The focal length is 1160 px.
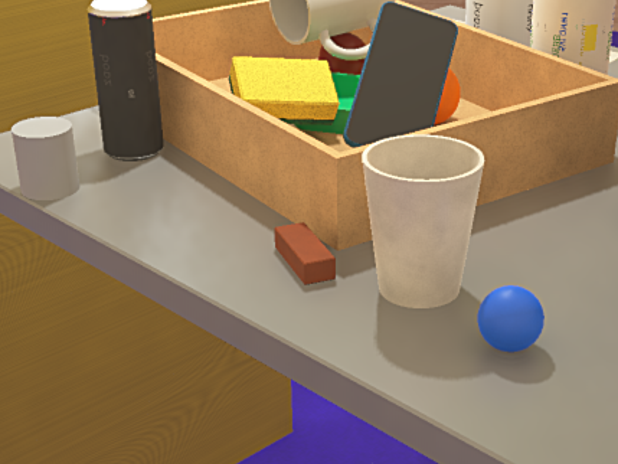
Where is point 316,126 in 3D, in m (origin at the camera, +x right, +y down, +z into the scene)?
(0.007, -0.098, 1.089)

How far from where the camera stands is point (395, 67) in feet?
3.417

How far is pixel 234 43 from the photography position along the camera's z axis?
1225mm

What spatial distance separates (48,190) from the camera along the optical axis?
964 mm

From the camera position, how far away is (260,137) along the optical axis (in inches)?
36.68

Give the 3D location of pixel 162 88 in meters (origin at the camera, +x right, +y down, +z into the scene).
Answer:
(-0.131, -0.128, 1.061)

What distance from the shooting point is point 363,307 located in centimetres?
79.8

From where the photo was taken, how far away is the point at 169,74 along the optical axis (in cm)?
104.1

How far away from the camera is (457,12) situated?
1.464 m

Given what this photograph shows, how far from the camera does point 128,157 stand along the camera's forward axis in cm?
103.4

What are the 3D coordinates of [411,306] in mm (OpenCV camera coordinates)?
(71, 51, 796)

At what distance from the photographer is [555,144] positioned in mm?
971

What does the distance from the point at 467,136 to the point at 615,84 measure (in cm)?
16.6
